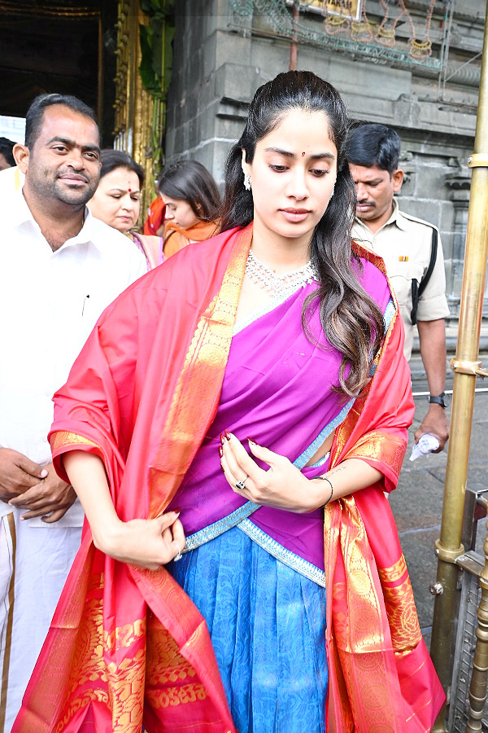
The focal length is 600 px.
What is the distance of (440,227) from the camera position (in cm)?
614

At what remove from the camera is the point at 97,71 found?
8180 mm

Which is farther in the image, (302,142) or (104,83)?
(104,83)

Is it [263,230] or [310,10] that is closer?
[263,230]

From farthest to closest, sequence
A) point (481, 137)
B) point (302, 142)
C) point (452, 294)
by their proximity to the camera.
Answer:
point (452, 294) → point (481, 137) → point (302, 142)

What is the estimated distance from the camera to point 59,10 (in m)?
7.01

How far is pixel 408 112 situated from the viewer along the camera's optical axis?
5.60 metres

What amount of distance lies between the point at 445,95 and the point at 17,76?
20.8 ft

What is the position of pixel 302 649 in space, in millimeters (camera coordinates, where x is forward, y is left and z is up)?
(1298, -126, -614)

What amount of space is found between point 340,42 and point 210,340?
485 centimetres

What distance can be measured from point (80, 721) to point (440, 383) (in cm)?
181

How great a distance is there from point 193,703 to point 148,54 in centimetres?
607

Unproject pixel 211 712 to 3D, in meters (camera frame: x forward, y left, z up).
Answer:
(1.27, 0.07, -0.73)

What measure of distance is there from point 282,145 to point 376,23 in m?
5.07

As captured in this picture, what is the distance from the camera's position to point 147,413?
1.24 meters

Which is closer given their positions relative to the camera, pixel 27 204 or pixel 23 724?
pixel 23 724

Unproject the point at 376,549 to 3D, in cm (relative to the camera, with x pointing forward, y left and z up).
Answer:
(137, -30, -42)

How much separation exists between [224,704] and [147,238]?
6.77 ft

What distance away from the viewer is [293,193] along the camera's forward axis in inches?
48.4

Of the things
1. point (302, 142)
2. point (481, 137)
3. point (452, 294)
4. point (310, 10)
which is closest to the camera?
point (302, 142)

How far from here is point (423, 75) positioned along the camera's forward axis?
580cm

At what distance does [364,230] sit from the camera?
2.63 metres

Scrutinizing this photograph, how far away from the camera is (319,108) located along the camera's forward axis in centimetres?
126
